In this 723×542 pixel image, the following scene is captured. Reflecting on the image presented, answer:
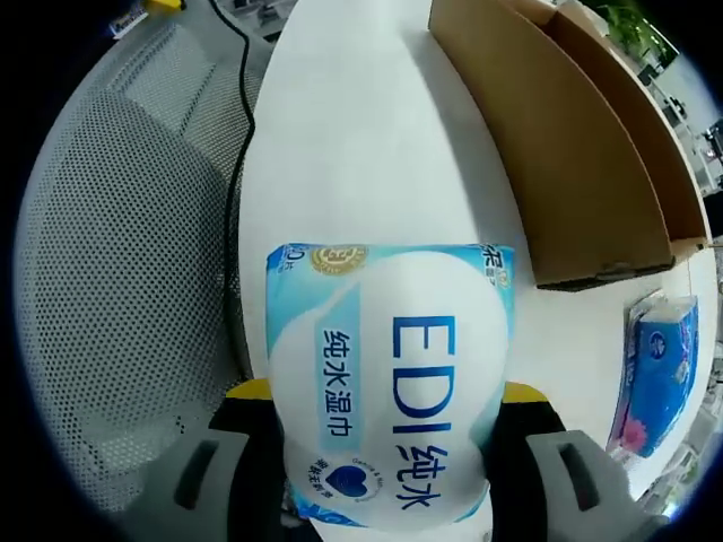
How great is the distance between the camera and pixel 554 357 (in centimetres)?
11.3

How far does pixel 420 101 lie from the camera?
135 mm

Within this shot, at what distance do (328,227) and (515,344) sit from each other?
124 millimetres

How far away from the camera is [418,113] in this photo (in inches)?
5.27

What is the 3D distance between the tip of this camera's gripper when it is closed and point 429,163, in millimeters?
124

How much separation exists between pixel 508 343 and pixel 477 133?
0.14 meters

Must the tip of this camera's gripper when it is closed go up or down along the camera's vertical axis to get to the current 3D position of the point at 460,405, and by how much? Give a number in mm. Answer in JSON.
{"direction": "up", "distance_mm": 17}

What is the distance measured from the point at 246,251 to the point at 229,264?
0.02 meters

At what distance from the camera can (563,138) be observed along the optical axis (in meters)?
0.07

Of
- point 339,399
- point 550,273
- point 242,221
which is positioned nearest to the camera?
point 339,399

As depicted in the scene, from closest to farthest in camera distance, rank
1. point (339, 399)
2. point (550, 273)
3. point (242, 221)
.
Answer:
point (339, 399) < point (550, 273) < point (242, 221)

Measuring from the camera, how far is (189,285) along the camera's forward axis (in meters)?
0.12

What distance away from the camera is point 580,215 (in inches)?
2.91

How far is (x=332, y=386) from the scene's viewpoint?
6.1cm

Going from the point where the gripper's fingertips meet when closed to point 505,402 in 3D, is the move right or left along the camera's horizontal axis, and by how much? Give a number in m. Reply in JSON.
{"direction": "right", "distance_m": 0.036}

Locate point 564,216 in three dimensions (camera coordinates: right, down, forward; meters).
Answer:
(0.087, -0.028, 0.085)

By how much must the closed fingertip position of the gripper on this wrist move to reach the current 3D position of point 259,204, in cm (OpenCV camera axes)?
(-8.6, -9.9, 0.1)

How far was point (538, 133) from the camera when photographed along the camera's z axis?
0.09 m

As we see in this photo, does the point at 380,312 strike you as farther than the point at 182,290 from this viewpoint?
No

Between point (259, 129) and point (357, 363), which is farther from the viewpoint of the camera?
point (259, 129)

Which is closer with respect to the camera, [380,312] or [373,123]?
[380,312]

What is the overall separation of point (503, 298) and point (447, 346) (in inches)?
0.90

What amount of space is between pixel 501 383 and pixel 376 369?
4.0cm

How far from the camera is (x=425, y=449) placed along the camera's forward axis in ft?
0.19

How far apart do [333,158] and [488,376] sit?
0.449 feet

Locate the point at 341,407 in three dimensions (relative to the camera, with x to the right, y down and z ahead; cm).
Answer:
(-1.1, 3.8, 6.0)

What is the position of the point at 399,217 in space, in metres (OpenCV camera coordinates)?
(0.010, -0.032, 0.125)
